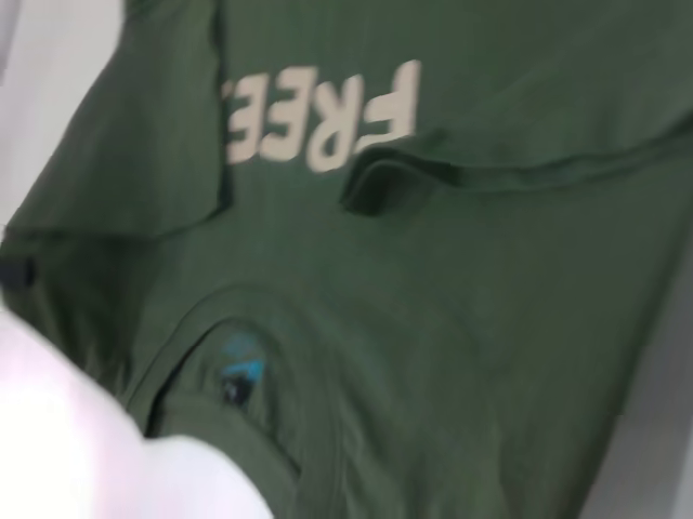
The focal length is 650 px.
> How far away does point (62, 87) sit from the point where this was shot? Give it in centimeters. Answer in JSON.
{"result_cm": 65.5}
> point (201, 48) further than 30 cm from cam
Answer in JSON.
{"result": true}
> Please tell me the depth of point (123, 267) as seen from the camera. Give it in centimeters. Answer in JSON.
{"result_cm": 47.1}
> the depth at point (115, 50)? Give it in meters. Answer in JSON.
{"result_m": 0.576}
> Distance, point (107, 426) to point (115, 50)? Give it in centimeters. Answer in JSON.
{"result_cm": 32.4}
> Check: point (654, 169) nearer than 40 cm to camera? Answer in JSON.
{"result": true}
